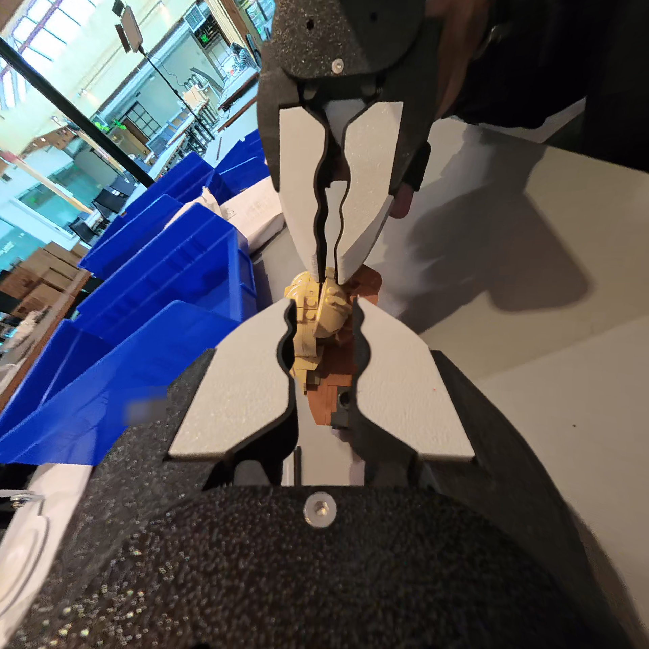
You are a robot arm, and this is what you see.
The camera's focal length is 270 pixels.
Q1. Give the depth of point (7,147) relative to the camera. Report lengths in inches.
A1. 193.0 inches

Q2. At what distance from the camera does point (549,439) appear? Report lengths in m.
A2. 0.129 meters

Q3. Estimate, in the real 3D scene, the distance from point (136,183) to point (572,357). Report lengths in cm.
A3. 589.5 centimeters

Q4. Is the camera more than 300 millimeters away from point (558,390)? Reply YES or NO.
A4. NO

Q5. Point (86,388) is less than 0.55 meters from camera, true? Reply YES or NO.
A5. YES

